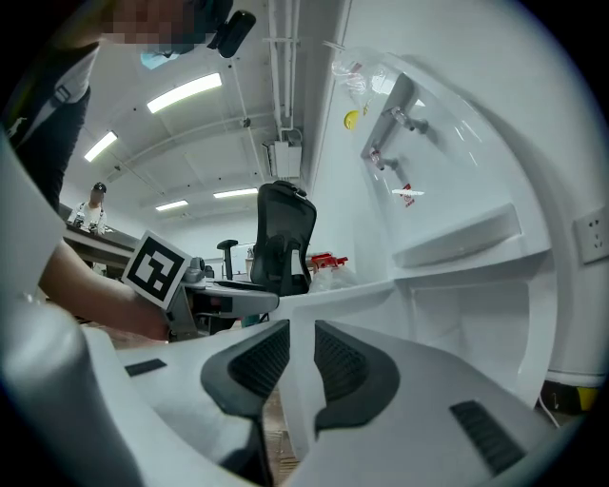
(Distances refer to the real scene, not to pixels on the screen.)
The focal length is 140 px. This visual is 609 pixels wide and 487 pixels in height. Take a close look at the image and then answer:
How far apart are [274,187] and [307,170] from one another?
103.52 inches

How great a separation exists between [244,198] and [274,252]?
13.024 feet

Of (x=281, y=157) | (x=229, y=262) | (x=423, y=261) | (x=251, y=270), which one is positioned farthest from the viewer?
(x=281, y=157)

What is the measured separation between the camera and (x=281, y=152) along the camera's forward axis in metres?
2.421

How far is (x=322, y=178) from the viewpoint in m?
1.958

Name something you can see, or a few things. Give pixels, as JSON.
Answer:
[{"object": "door", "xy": [349, 305]}]

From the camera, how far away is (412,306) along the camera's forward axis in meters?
0.271

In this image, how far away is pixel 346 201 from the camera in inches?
47.40

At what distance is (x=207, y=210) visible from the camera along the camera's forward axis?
14.244ft

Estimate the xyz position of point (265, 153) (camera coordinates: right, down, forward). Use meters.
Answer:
(-0.748, -1.849, 2.462)

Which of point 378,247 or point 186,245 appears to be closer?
point 378,247

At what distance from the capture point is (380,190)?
0.323 metres

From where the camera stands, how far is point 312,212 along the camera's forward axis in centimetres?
106.2

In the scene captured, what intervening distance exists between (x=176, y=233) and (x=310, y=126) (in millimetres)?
5444

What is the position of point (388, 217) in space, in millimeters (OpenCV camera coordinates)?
(198, -73, 307)

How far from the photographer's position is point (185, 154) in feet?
7.768

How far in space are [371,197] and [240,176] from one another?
13.375ft

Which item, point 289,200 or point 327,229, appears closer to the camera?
point 289,200
